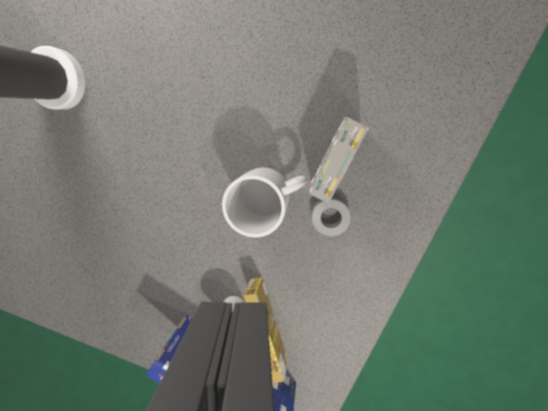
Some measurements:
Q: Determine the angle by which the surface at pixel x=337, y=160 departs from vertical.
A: 90 degrees.
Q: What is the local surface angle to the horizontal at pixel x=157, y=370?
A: 0 degrees.
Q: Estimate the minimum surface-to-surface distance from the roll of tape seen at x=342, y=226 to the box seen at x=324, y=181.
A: 0.011 m.
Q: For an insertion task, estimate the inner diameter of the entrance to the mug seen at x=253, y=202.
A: 0.076 m.
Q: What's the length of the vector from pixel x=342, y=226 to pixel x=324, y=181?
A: 0.107 m.
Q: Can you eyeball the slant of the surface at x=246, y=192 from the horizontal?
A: 1 degree.
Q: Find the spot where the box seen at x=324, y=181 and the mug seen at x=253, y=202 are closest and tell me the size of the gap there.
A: 0.009 m.
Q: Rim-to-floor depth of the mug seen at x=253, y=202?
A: 0.081 m.
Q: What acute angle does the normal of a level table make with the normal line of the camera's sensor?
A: 17 degrees.
